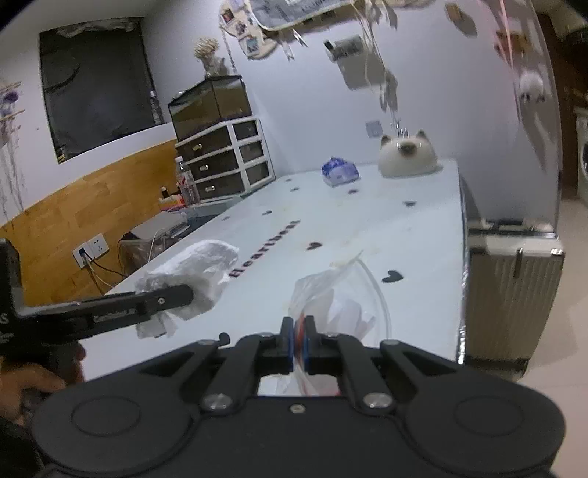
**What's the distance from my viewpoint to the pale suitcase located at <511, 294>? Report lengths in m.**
0.660 meters

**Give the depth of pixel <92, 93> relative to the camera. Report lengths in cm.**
89.6 centimeters

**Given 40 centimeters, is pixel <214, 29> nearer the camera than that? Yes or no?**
no

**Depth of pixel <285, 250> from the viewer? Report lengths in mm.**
493 millimeters

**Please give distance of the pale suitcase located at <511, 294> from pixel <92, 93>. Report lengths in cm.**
197.3 centimeters

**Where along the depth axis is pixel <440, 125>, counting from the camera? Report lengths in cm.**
73.8 centimeters

